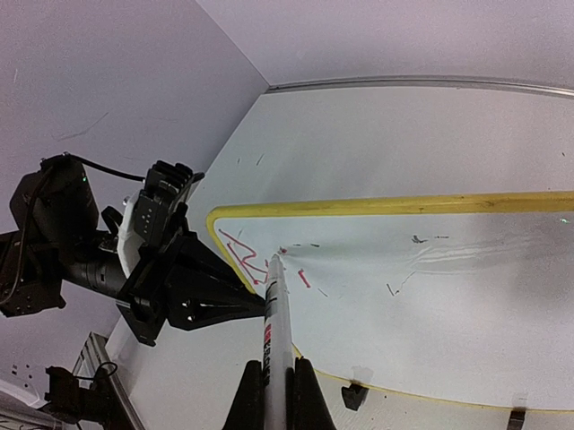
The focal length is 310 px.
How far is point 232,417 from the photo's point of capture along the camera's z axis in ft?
0.20

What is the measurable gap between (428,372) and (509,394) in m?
0.07

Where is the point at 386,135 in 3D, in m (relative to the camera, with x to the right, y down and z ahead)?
(0.154, -0.116, 0.426)

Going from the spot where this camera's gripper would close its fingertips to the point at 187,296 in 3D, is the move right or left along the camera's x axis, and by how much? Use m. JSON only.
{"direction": "left", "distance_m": 0.071}

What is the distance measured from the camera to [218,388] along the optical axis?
1.201ft

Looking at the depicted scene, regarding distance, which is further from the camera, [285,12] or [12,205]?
[285,12]

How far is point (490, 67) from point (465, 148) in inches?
6.44

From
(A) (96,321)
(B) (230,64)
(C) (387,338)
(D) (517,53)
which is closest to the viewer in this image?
(C) (387,338)

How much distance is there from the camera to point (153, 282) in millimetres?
206

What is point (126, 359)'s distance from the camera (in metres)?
0.51

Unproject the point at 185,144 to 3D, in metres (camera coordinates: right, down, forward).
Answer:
(-0.212, -0.156, 0.653)

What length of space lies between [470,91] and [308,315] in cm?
39.6

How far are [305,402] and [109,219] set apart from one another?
0.21 meters

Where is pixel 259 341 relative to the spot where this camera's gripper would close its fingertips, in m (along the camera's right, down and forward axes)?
(-0.029, 0.111, 0.278)

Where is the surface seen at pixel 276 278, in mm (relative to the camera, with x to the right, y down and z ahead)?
(-2, 30, 147)

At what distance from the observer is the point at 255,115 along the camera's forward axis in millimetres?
686

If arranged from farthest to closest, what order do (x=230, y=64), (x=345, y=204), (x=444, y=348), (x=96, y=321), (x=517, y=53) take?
(x=230, y=64) → (x=96, y=321) → (x=517, y=53) → (x=444, y=348) → (x=345, y=204)

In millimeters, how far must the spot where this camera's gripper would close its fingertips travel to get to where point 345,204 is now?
70

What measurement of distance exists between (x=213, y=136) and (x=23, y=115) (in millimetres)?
423

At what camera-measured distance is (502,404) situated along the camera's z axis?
16.6 cm

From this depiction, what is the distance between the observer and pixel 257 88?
0.74 m

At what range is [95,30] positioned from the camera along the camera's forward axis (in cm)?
45.3

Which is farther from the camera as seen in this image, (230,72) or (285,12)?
(230,72)

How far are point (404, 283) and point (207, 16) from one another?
706mm

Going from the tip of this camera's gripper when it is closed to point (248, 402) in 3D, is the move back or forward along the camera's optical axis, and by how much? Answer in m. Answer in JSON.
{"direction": "back", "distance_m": 0.026}

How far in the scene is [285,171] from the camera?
517mm

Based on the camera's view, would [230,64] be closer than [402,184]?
No
